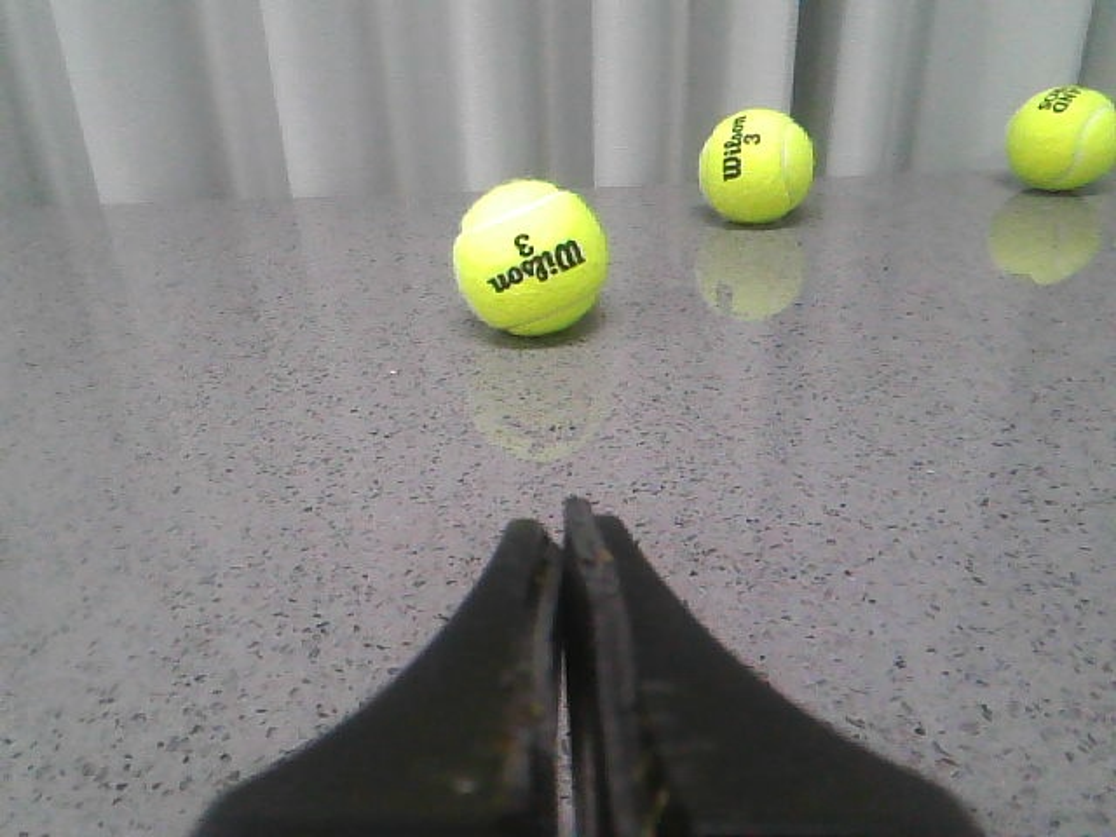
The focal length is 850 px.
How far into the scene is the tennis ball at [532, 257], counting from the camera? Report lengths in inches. Its depth is about 14.0 inches.
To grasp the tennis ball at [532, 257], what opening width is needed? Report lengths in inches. About 2.6 inches, judging by the image.
